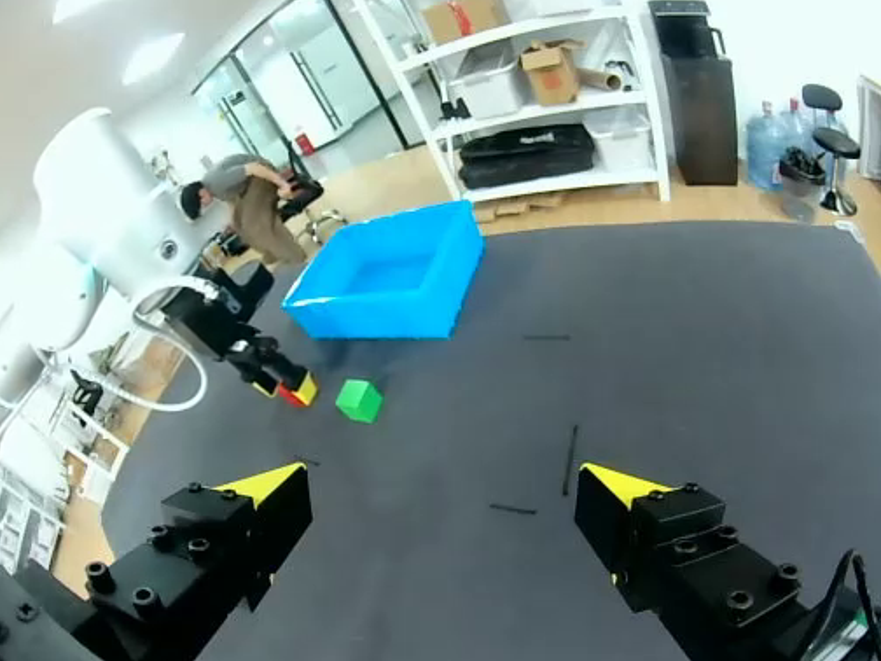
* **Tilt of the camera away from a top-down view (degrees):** 49
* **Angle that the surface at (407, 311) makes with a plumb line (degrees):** 4
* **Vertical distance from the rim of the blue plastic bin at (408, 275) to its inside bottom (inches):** 3
